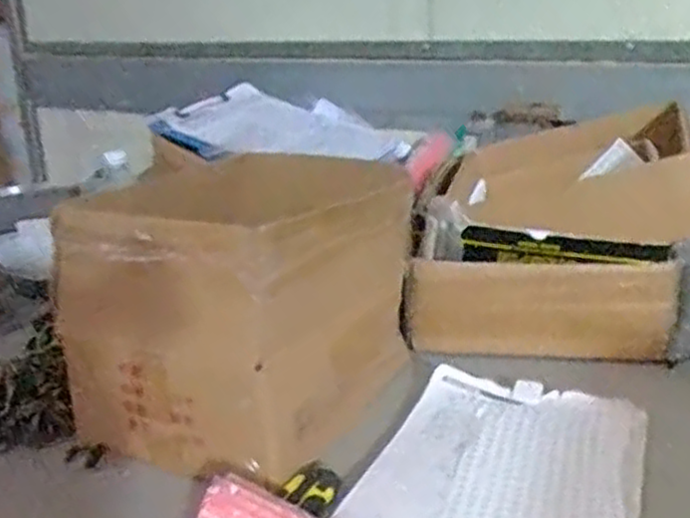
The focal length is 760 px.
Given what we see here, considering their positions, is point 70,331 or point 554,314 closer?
point 70,331

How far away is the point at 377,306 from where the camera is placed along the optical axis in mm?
880

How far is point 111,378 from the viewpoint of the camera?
2.441 feet

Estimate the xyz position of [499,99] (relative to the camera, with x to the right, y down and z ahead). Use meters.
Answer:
(0.233, -0.241, 1.150)

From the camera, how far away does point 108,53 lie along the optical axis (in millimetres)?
1553

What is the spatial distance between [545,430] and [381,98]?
0.695m

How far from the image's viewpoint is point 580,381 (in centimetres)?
92.0

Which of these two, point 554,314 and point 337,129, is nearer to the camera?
point 554,314

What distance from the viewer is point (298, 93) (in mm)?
1359

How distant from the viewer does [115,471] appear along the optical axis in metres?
0.749

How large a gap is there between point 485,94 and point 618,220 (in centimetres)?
31.0

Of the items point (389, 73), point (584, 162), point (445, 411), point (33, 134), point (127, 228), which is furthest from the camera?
point (33, 134)

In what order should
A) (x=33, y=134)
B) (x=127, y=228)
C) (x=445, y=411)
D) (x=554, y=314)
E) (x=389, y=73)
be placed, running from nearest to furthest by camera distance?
(x=127, y=228), (x=445, y=411), (x=554, y=314), (x=389, y=73), (x=33, y=134)

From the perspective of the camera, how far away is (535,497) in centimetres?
65.9

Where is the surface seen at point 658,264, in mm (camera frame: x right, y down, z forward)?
(356, 6, 860)

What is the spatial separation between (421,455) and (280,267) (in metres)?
0.230

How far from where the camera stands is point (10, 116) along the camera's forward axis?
2277mm

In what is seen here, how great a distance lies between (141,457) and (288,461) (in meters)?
0.143

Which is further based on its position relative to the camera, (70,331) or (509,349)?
(509,349)

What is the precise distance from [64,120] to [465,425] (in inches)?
63.05

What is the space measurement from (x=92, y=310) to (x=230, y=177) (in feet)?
0.896

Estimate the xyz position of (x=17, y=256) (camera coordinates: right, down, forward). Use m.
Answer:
(-0.650, -0.005, 1.535)

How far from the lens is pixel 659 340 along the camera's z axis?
2.975 feet
